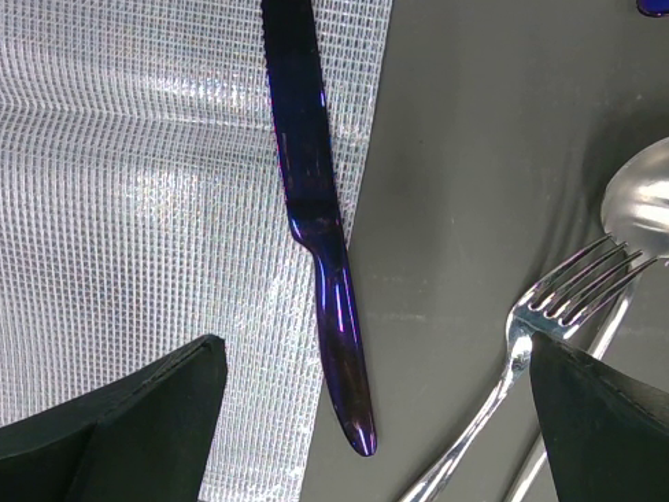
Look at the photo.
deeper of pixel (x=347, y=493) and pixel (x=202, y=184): Pixel (x=347, y=493)
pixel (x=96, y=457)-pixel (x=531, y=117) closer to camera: Pixel (x=96, y=457)
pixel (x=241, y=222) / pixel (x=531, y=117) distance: 10.9 cm
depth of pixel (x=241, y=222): 20.3 cm
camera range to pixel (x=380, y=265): 20.3 cm
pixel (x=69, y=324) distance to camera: 22.9 cm
